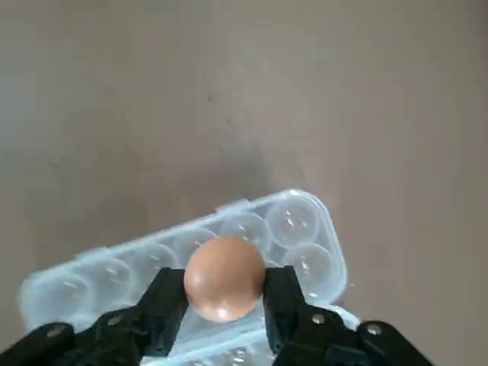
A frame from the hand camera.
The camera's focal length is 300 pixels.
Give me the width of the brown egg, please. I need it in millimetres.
34 mm
